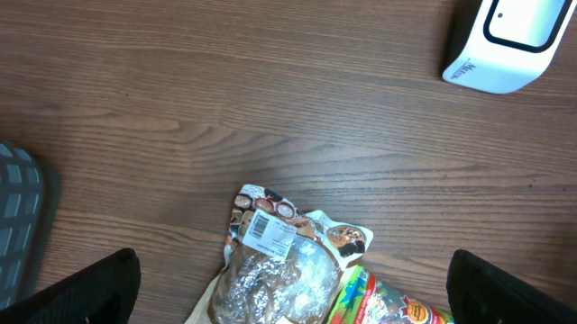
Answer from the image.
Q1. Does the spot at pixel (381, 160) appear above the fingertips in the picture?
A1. yes

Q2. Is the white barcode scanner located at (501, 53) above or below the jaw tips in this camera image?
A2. above

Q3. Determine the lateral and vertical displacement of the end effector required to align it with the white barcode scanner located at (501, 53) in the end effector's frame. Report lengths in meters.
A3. right: 0.219 meters and up: 0.042 meters

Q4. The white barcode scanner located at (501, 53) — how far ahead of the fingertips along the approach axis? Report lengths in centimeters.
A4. 24.9 centimeters

